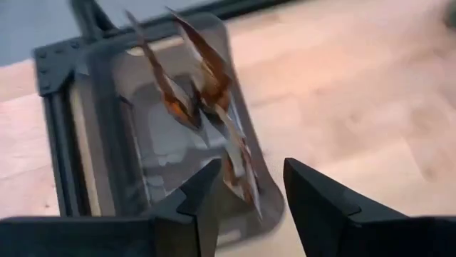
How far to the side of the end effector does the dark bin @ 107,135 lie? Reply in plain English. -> The left/right displacement of the dark bin @ 107,135 relative to the tool tip is 5.7 in to the left.
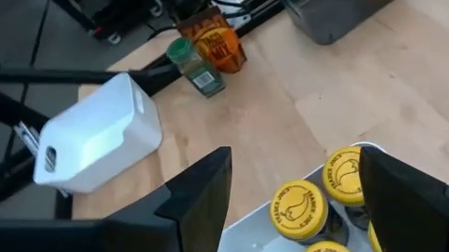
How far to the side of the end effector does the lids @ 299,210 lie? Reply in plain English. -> The left/right displacement of the lids @ 299,210 relative to the tool tip is 0.6 in to the right.
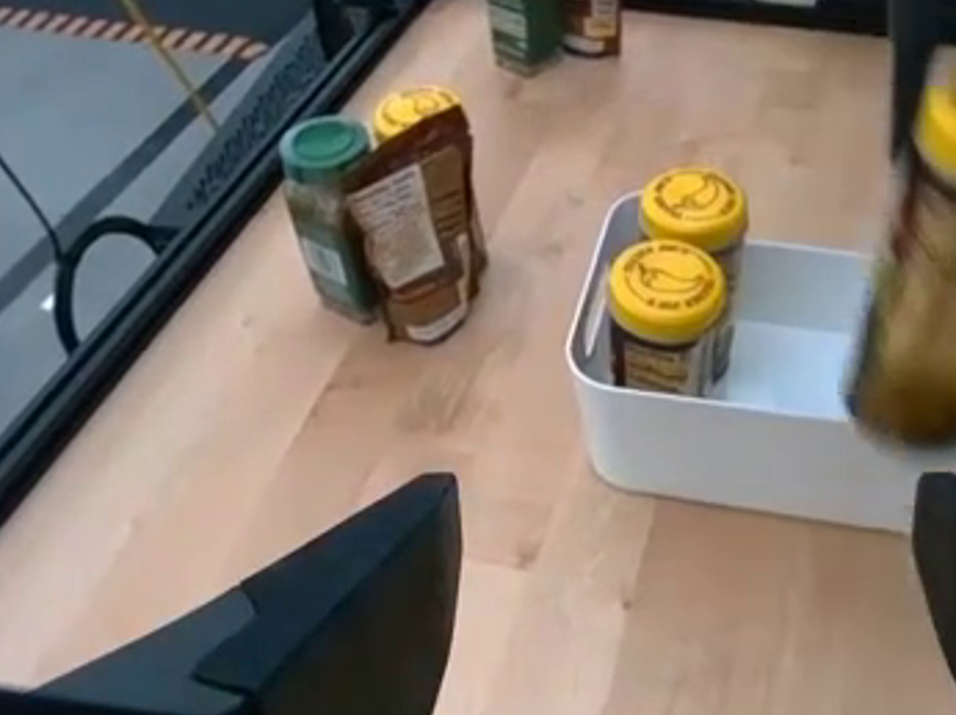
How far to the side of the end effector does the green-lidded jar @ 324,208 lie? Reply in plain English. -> The left/right displacement of the green-lidded jar @ 324,208 relative to the tool tip is 6.0 in to the left.
